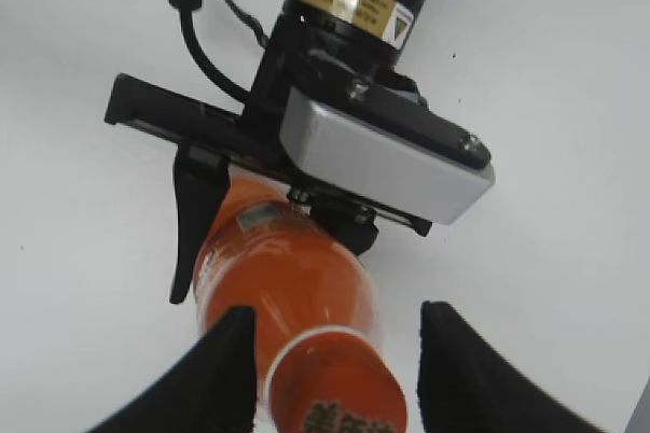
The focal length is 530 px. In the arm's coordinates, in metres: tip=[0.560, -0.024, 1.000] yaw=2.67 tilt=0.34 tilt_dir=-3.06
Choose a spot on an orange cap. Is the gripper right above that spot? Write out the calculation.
Orange cap: at (340, 420)
Where the gripper would land: (342, 345)
Gap right in the picture ≈ -0.007 m
Gap up in the picture ≈ -0.006 m
Picture right, in the arm's axes = (cos(yaw), sin(yaw)) = (cos(2.67), sin(2.67)) = (-0.891, 0.454)
Picture up, in the arm's axes = (-sin(yaw), cos(yaw)) = (-0.454, -0.891)
Move = gap right × picture right + gap up × picture up = -0.007 × (-0.891, 0.454) + (-0.006) × (-0.454, -0.891) = (0.009, 0.002) m
Target = tip + move = (0.560, -0.024) + (0.009, 0.002) = (0.569, -0.022) m
Distance to move = √(0.009² + 0.002²) = 0.009 m
Lined up (within 0.02 m)? 0.009 < 0.02, so yes
